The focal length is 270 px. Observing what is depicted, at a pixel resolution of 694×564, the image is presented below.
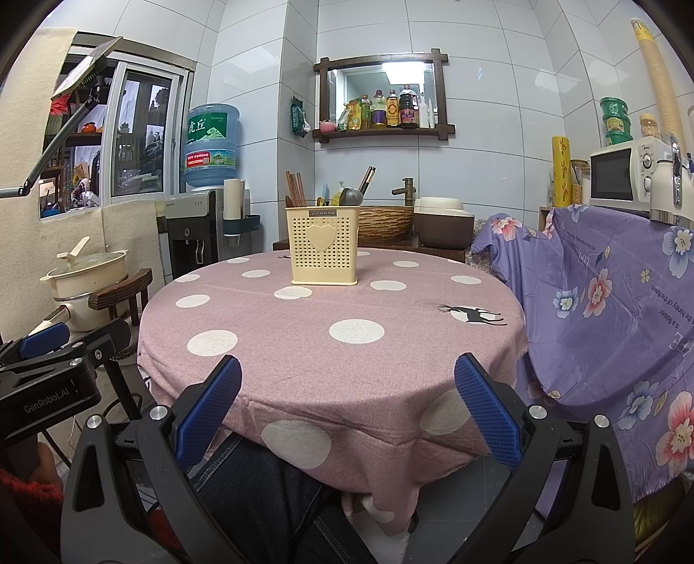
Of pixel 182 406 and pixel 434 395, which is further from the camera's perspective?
pixel 434 395

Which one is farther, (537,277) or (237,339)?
(537,277)

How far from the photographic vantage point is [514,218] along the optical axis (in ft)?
3.965

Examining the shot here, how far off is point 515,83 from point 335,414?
67.56 inches

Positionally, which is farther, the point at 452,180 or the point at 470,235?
the point at 452,180

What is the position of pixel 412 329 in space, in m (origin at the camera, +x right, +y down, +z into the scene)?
(0.086, 0.066, 0.343)

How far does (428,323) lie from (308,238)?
0.280 metres

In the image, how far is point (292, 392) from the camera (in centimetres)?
22.5

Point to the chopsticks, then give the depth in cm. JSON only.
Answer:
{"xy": [295, 190], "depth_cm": 54.8}

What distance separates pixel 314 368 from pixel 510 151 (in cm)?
146.2

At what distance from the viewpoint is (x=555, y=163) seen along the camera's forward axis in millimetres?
894

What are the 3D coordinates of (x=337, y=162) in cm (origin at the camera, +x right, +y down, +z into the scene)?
(-5.9, -67.1, 141.5)

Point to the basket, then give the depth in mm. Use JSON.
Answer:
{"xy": [322, 245], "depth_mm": 513}

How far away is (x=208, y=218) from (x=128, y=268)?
0.446m

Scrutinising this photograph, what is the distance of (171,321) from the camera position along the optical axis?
0.357 m

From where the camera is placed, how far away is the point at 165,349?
0.275 metres

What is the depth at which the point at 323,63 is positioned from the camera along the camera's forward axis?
1214 mm

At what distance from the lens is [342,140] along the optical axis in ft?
4.503

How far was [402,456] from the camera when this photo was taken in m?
0.227
